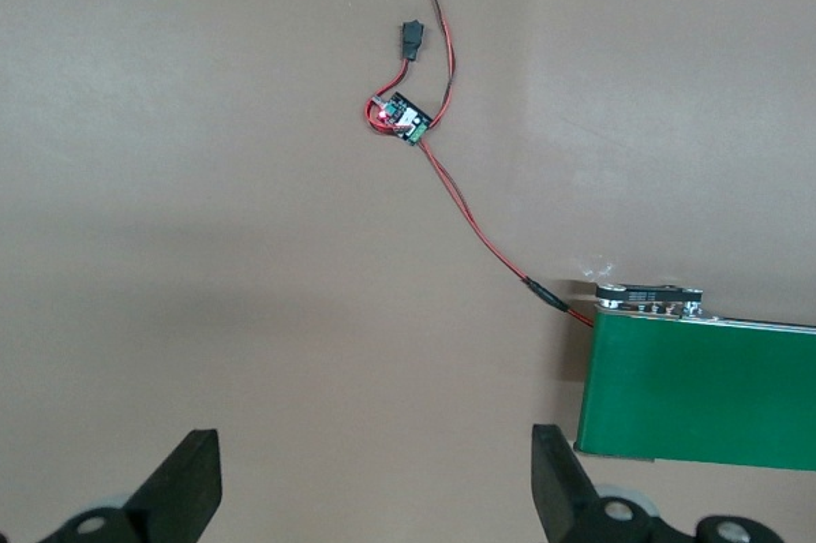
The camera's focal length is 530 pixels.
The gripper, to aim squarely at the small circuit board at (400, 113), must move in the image up.
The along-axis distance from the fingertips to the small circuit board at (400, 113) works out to 16 in.
